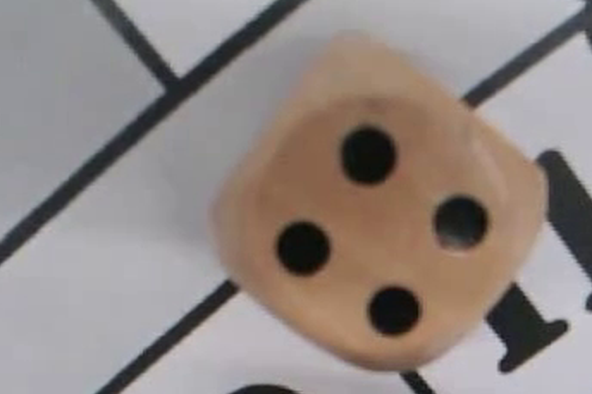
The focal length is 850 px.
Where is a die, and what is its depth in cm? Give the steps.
Position in the image: (379, 217)
Edge pixels: (265, 131), (495, 300)
Size in pixels = sqrt((495 - 265)**2 + (300 - 131)**2) = 285 px
Actual size ~ 2.9 cm
Depth = focal length * actual size / size in pixels = 850 * 2.9 / 285 = 8.6 cm
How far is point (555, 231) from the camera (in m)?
0.12
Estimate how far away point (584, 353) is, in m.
0.12
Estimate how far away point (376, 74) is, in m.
0.08
